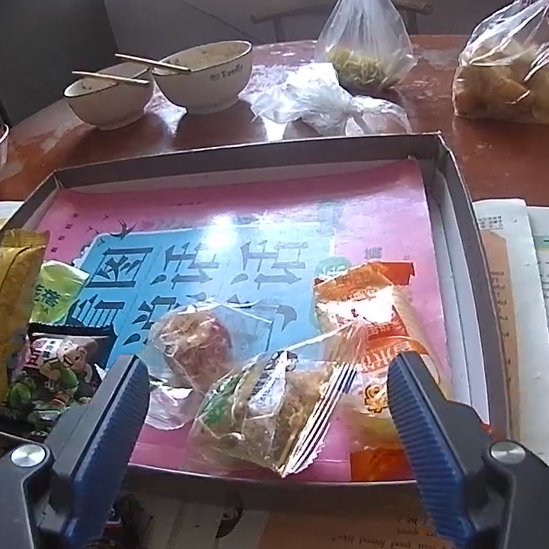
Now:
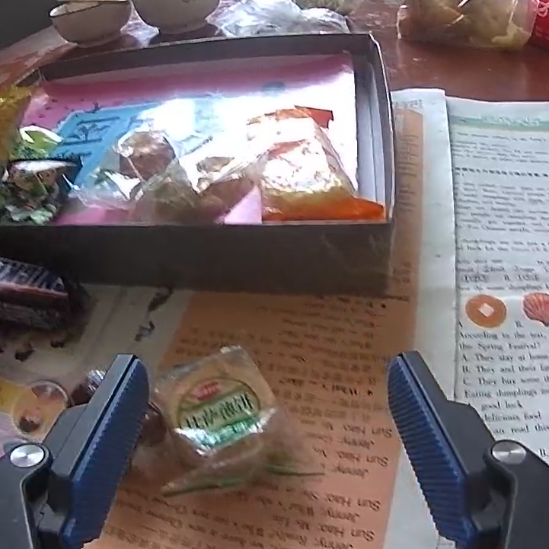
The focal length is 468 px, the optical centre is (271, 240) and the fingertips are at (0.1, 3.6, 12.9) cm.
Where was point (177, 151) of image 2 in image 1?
[233, 338]
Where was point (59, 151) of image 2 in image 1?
[85, 296]
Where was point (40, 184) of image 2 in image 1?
[69, 371]
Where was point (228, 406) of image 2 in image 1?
out of view
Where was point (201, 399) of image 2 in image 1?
out of view
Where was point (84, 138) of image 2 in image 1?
[114, 277]
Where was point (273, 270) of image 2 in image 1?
[359, 504]
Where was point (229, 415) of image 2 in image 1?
out of view
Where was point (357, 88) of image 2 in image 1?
[431, 210]
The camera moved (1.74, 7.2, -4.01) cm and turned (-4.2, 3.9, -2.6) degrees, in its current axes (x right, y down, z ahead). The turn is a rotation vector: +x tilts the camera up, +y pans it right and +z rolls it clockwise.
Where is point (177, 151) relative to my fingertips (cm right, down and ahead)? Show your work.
Same point in image 1: (233, 338)
Lens distortion: small
With the camera's turn undone = (233, 338) rotated by (4.2, -3.9, 2.6) degrees = (198, 301)
Shift in y = 301 − 151 = 150 px
Pixels from centre = 301 − 240 = 61 px
Depth = (focal length × move down − pixels from centre × move ahead) / shift = (468 × 7.2 − 61 × (-4.01)) / 150 = (3369.6 − (-244.61)) / 150 = 3614.21 / 150 = 24.1 cm
Right of the camera ≈ -5.0 cm
Down from the camera ≈ -4.7 cm
Offset = (right, down, depth) − fingertips = (-5.0, -4.7, 24.1) − (0.1, 3.6, 12.9) = (-5.1, -8.3, 11.2) cm
Between the fingers? no
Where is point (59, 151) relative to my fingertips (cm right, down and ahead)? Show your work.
Same point in image 1: (85, 296)
Lens distortion: too large to triangulate
Estimated depth ≈ 30.3 cm
Right of the camera ≈ -15.1 cm
Down from the camera ≈ -6.3 cm
Offset = (right, down, depth) − fingertips = (-15.1, -6.3, 30.3) − (0.1, 3.6, 12.9) = (-15.2, -9.9, 17.4) cm
Between the fingers? no
